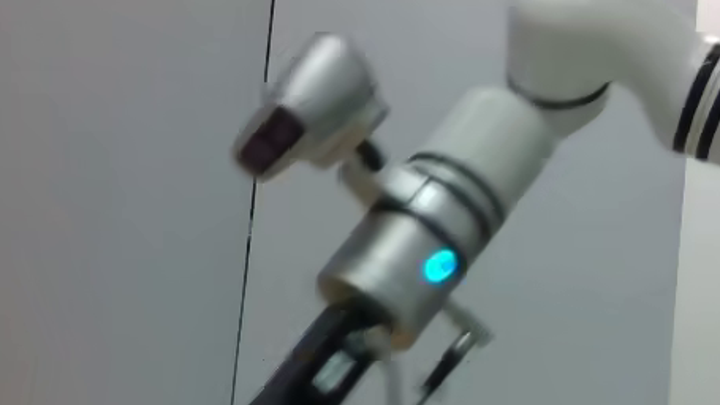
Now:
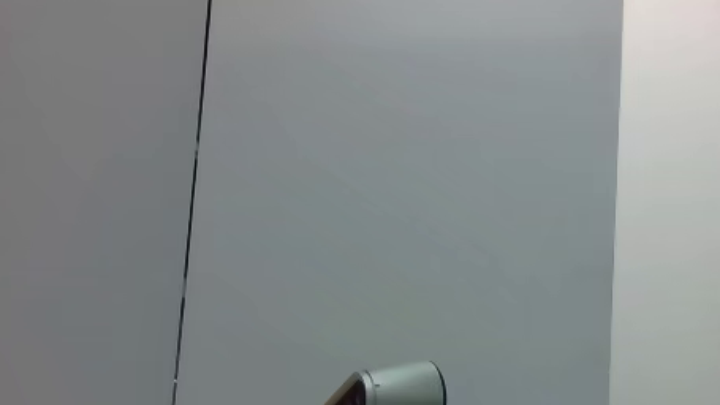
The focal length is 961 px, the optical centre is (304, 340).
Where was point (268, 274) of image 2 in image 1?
[335, 205]
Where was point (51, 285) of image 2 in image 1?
[128, 212]
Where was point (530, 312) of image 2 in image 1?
[598, 245]
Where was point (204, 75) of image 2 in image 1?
[276, 5]
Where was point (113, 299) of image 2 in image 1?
[185, 228]
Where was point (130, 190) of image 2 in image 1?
[203, 121]
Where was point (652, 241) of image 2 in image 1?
out of view
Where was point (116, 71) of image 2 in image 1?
[190, 2]
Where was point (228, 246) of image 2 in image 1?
[297, 177]
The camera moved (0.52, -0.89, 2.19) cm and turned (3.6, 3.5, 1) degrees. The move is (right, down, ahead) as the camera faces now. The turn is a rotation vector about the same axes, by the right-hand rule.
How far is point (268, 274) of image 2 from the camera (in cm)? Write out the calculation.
In image 1: (335, 205)
Lens distortion: small
Corrected for the turn = (335, 205) rotated by (-3.6, -3.5, -1) degrees = (274, 266)
Parallax in y = 266 - 274 = -8 px, too small to triangulate
Depth ≈ 91.8 cm
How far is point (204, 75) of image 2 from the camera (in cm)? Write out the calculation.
In image 1: (276, 5)
Lens distortion: small
Corrected for the turn = (276, 5) rotated by (-3.6, -3.5, -1) degrees = (213, 71)
Parallax in x = 213 - 204 = 9 px, too small to triangulate
Depth ≈ 97.1 cm
